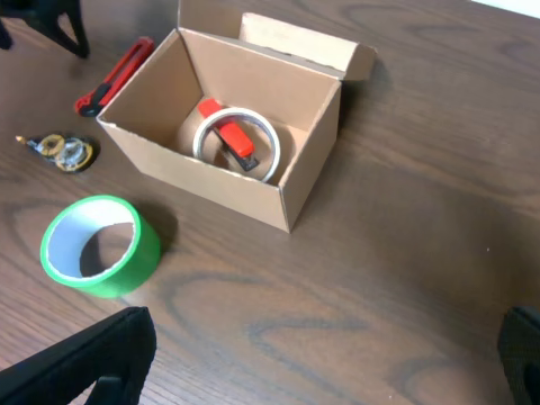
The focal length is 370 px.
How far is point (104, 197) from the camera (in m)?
0.352
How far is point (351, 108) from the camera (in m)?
0.470
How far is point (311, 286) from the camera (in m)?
0.366
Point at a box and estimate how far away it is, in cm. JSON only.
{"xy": [245, 60], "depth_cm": 38.9}
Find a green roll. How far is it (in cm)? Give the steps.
Pixel: (100, 212)
Edge pixels: (62, 212), (137, 287)
Size in pixels = √((137 - 62)² + (287 - 212)²) = 106 px
True size ≈ 10.0 cm
Distance from the camera = focal length · true size / size in pixels = 370 · 10.0 / 106 = 34.9 cm
